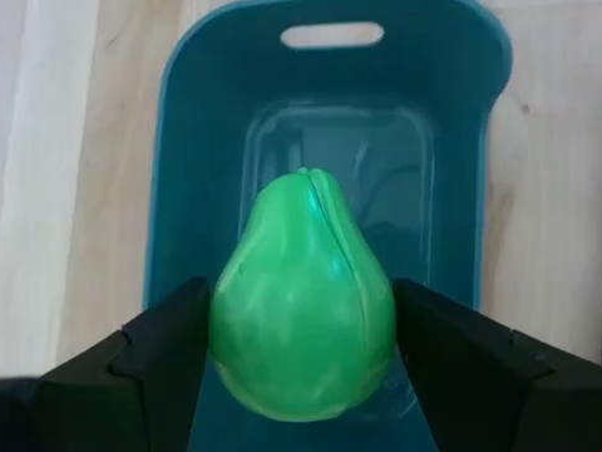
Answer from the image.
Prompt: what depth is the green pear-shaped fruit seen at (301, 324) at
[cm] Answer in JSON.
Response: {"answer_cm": 9.0}

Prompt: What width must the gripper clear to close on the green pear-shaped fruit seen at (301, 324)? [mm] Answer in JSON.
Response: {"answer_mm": 45}

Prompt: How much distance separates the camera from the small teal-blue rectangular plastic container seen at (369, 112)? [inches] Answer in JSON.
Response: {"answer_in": 6.5}

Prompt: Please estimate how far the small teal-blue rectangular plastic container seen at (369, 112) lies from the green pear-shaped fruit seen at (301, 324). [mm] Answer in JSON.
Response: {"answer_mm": 107}

